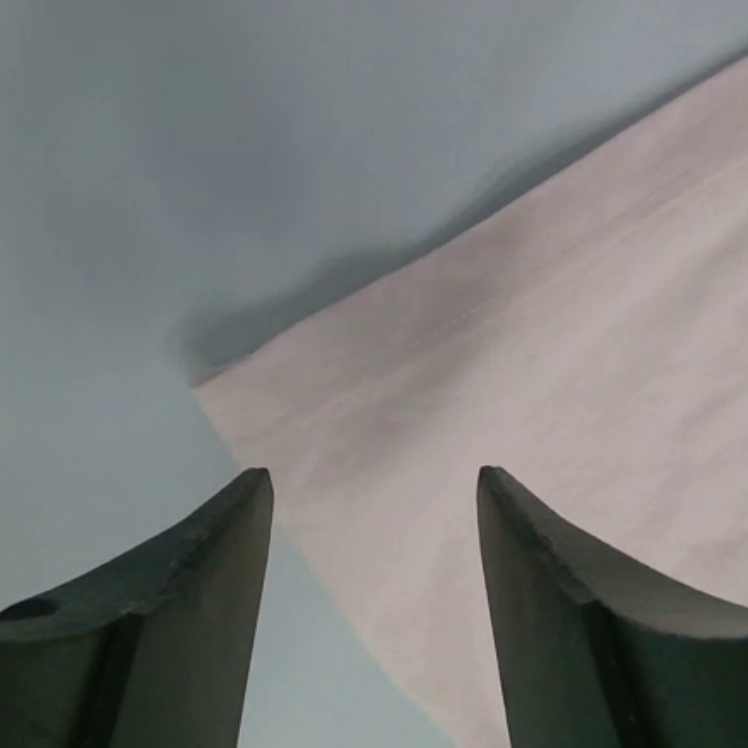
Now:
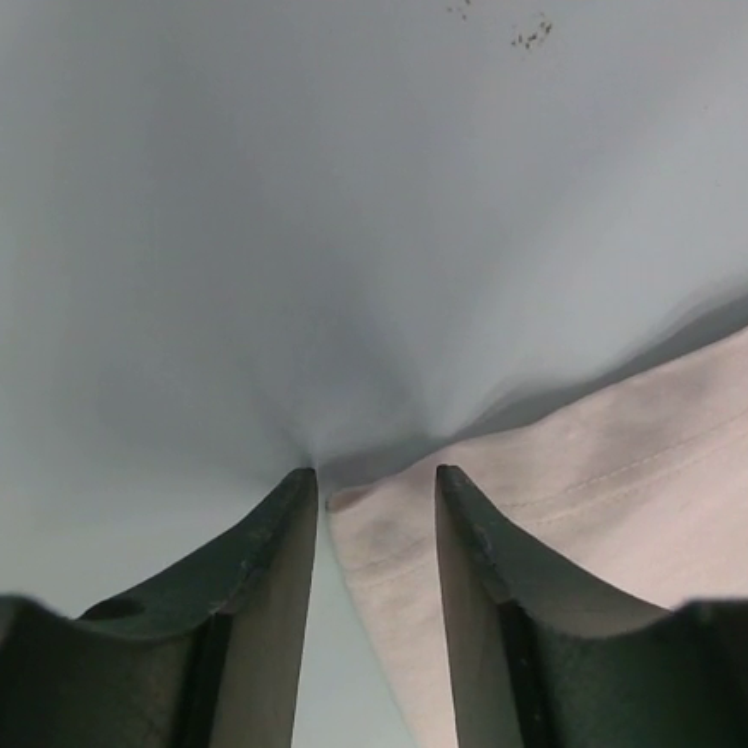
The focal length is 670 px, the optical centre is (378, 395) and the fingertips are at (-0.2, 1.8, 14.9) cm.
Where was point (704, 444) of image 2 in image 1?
[524, 290]
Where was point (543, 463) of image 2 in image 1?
[382, 325]
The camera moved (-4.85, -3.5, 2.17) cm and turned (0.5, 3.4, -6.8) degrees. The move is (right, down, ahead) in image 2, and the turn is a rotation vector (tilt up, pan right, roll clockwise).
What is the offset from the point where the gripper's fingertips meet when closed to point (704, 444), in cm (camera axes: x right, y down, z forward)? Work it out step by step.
Match in image 1: (524, 290)
Lens distortion: small
With the camera's turn undone = (524, 290) rotated by (-0.5, -3.4, 6.8) degrees = (494, 313)
Parallax in x = 494 - 704 = -210 px
Pixels from centre = 494 - 378 = 116 px
Depth = (focal length * move right - pixels from centre * move ahead) / parallax = (670 * (-4.85) - 116 * 2.17) / (-210) = (-3249.5 - 251.72) / (-210) = -3501.22 / (-210) = 16.7 cm
Right of the camera = (x - centre x) * depth / focal length = (704 - 378) * 16.7 / 670 = 8.1 cm
Down from the camera = (y - centre y) * depth / focal length = (444 - 395) * 16.7 / 670 = 1.2 cm
Offset = (right, down, depth) - fingertips = (8.1, 1.2, 16.7) - (-0.2, 1.8, 14.9) = (8.3, -0.6, 1.8) cm
Would closing now pinch that exact spot? no
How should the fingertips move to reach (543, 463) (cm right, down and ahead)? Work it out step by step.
Match in image 1: (382, 325)
Lens distortion: small
With the camera's turn undone = (382, 325) rotated by (-0.5, -3.4, 6.8) degrees = (350, 329)
Parallax in x = 350 - 543 = -193 px
Pixels from centre = 350 - 378 = -28 px
Depth = (focal length * move right - pixels from centre * move ahead) / parallax = (670 * (-4.85) - (-28) * 2.17) / (-193) = (-3249.5 - (-60.76)) / (-193) = -3188.74 / (-193) = 16.5 cm
Right of the camera = (x - centre x) * depth / focal length = (543 - 378) * 16.5 / 670 = 4.1 cm
Down from the camera = (y - centre y) * depth / focal length = (463 - 395) * 16.5 / 670 = 1.7 cm
Offset = (right, down, depth) - fingertips = (4.1, 1.7, 16.5) - (-0.2, 1.8, 14.9) = (4.3, -0.1, 1.6) cm
Would closing now pinch that exact spot? maybe
